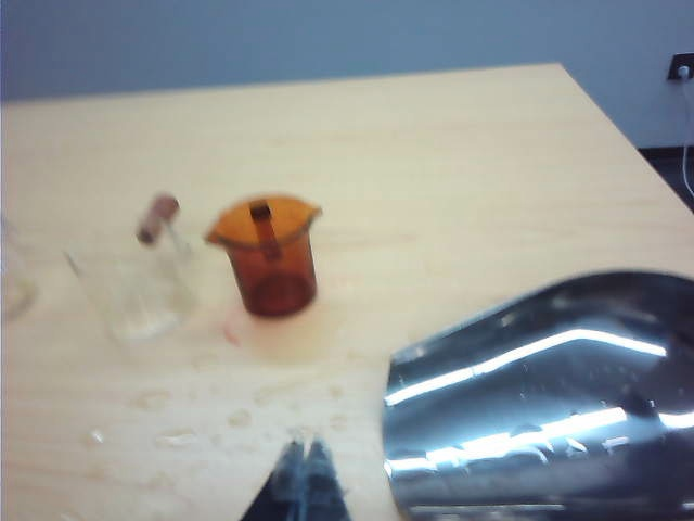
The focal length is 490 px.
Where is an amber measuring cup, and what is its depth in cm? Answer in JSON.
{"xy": [264, 250], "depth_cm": 27.8}
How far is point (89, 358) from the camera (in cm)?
30.0
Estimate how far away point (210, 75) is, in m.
1.718
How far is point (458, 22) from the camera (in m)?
1.587
